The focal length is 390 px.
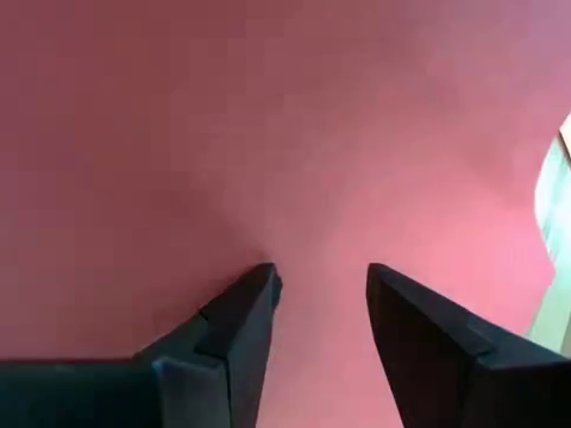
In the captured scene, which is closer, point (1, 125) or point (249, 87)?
point (1, 125)

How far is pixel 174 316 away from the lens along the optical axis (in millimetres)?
98

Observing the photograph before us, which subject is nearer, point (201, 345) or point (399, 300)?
point (201, 345)

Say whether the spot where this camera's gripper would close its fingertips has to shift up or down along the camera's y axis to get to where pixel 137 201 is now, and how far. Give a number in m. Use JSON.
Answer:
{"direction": "up", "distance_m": 0.023}

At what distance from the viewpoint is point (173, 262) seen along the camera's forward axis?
0.10 m

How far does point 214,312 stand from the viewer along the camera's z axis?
74 mm

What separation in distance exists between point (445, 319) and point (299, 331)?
54mm

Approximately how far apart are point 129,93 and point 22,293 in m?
0.05

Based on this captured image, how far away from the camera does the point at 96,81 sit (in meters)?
0.08

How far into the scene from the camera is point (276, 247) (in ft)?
0.36

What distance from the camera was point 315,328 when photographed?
0.392 ft

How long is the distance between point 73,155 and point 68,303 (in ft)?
0.11

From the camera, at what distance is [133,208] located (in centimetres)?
8.8

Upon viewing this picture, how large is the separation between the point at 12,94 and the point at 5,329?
0.05 metres

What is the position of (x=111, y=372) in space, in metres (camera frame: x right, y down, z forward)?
(-0.016, 0.014, 0.035)

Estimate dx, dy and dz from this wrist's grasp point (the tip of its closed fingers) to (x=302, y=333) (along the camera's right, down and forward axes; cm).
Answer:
(-0.5, 1.6, 0.8)

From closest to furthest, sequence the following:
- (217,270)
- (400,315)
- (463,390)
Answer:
(463,390) < (400,315) < (217,270)

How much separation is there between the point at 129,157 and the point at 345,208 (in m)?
0.06

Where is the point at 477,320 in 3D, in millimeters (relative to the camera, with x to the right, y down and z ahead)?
(36, 20, 71)

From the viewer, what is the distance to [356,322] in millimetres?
128

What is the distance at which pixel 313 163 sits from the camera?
4.40 inches

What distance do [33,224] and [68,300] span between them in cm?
1.8

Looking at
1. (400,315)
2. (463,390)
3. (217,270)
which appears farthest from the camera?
(217,270)

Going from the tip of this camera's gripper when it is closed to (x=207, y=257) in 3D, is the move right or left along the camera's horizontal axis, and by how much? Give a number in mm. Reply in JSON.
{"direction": "left", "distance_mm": 31}

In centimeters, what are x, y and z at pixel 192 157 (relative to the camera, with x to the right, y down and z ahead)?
(-2.3, -1.4, 9.4)

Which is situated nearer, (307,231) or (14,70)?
(14,70)

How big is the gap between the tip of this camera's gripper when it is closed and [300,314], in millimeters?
14
